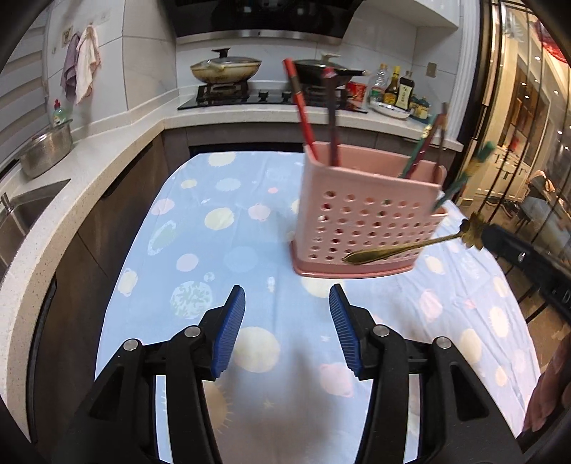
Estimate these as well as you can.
Prompt: What is the distance between the camera and the spot at <423, 110>?
Response: 35.2 inches.

Prompt: What is the distance between the camera and the spot at <110, 308>?
Response: 7.7 inches.

Prompt: What is the distance between the camera and the spot at <370, 349>?
Response: 2.7 inches.

Prompt: What is the distance between the camera and the spot at <187, 159>?
Response: 28.6 inches.

Prompt: What is the distance between the camera and the spot at <197, 241>?
Response: 11.4 inches.

Prompt: What is the distance between the camera and the spot at <326, 383>?
Response: 6.8 inches.

